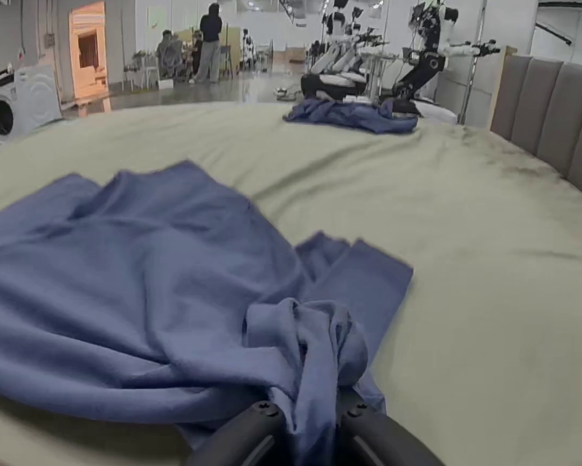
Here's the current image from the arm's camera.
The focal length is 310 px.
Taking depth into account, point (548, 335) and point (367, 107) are 74 cm apart.
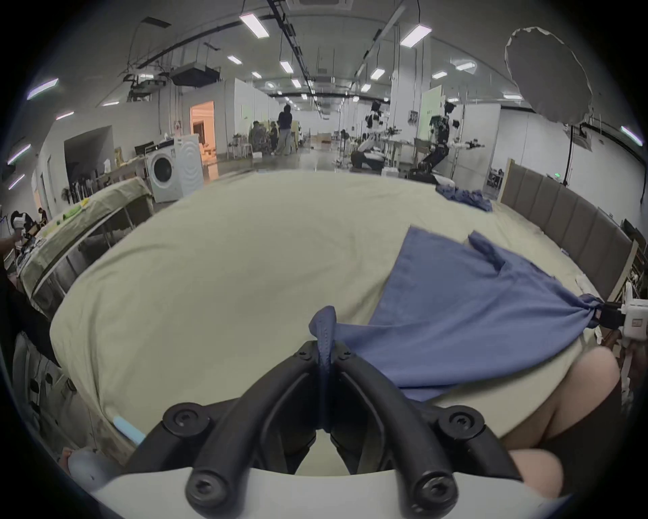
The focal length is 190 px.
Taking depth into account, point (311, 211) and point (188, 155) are 257 cm apart.
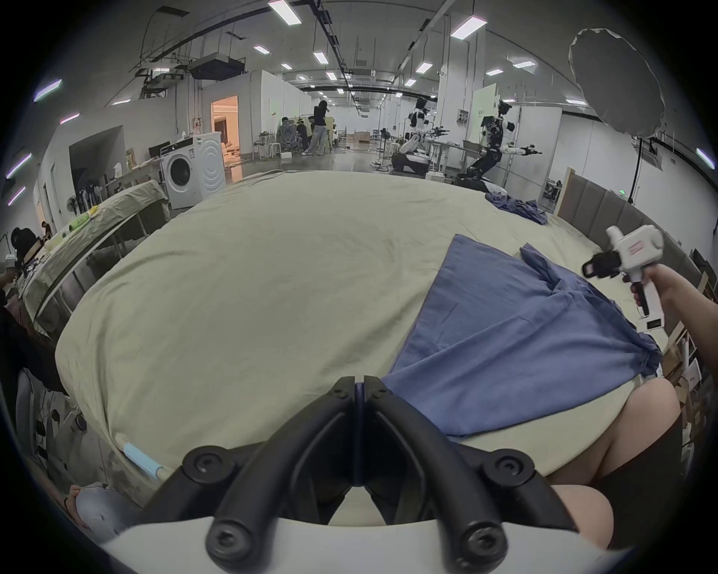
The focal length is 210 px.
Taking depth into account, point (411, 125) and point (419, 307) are 430 cm apart.
